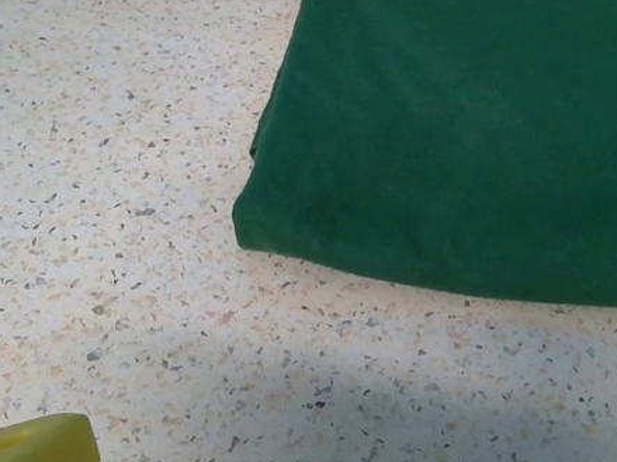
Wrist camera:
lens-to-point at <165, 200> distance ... 0.223 meters
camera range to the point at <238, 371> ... 0.177 meters
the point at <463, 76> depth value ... 0.252 meters
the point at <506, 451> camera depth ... 0.158 meters
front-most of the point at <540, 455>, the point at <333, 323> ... The point at <540, 455>
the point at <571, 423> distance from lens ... 0.163 meters
